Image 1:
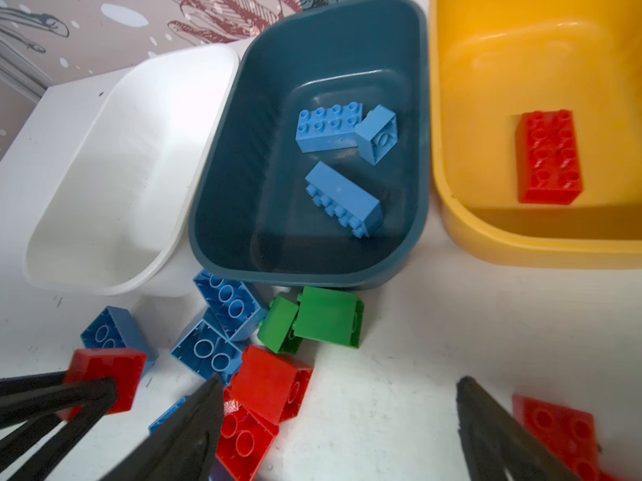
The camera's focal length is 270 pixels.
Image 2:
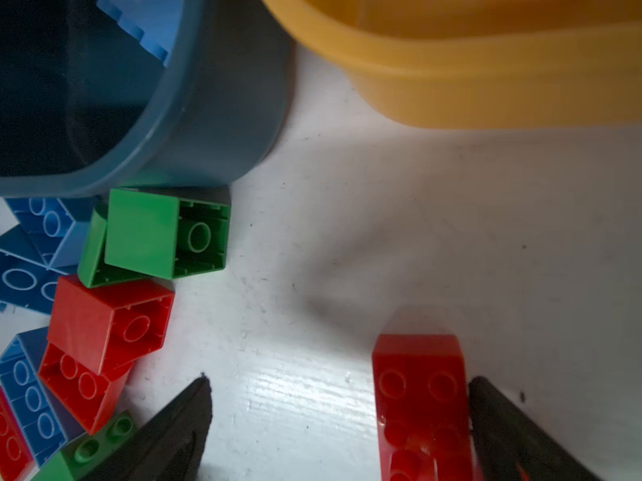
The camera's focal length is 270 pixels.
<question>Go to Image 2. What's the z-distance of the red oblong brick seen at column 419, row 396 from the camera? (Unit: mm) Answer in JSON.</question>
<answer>{"estimate_mm": 89}</answer>
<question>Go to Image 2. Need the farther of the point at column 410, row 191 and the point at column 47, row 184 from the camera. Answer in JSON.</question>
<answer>{"estimate": "point at column 410, row 191"}</answer>
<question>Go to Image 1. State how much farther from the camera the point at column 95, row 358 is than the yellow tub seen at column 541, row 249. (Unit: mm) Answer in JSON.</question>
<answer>{"estimate_mm": 46}</answer>
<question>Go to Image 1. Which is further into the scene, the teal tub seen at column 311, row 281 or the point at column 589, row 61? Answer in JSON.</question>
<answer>{"estimate": "point at column 589, row 61"}</answer>
